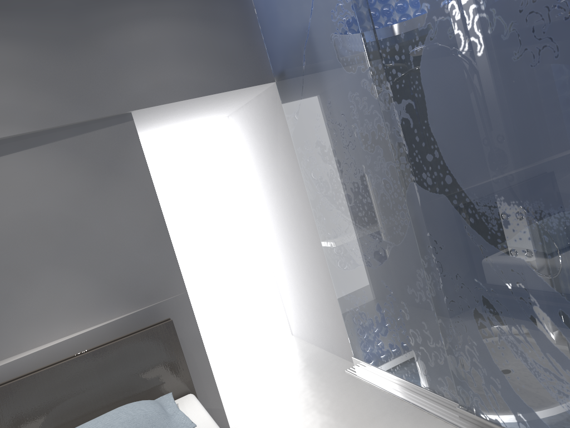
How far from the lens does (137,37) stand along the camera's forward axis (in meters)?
2.86

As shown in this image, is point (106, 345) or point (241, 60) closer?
point (106, 345)

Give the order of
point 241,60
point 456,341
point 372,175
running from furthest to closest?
point 241,60 → point 372,175 → point 456,341

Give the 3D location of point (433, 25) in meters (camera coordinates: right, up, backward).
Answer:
(0.56, 0.71, -1.87)

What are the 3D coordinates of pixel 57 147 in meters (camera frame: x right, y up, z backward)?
(-1.24, 0.36, -2.69)

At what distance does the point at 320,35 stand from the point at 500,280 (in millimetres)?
1512

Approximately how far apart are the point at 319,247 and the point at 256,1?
5.41 ft

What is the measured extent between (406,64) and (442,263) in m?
0.89

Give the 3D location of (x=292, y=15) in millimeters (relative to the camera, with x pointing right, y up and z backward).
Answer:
(42, 1120, -2785)

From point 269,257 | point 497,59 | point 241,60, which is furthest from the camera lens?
point 269,257

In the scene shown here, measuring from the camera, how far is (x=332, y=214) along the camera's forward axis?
10.0 feet

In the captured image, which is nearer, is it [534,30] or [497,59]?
[534,30]

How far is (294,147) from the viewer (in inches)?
130

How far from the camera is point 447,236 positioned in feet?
7.06

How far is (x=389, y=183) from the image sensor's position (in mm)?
2445

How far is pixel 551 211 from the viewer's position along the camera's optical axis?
166cm

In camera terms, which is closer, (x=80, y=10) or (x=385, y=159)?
(x=385, y=159)

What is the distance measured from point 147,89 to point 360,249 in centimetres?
155

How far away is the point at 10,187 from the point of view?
2595 millimetres

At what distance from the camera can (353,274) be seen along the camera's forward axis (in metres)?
3.04

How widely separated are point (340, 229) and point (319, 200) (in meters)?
0.25

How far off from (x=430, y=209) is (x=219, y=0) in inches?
74.9

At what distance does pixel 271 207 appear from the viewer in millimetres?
3945
